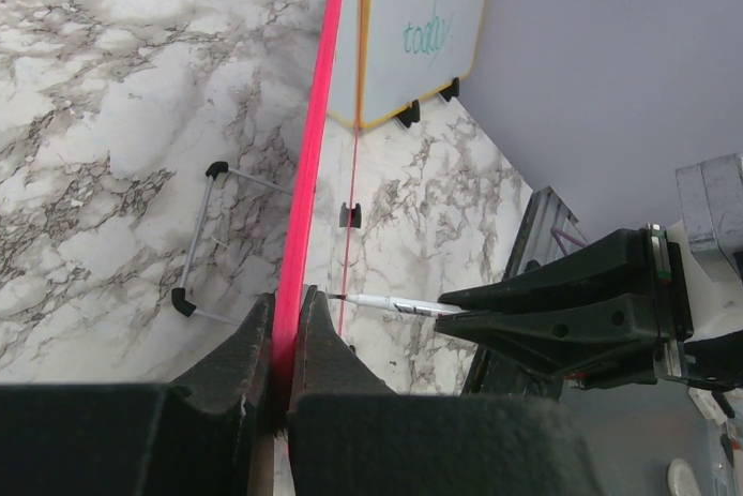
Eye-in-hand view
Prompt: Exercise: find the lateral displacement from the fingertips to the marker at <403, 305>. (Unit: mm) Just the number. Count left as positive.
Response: -69

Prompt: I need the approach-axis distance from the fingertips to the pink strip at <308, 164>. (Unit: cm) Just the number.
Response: 2.4

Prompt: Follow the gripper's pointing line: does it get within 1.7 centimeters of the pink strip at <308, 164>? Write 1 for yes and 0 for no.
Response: 0

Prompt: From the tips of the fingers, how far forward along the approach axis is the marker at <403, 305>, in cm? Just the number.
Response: 8.5

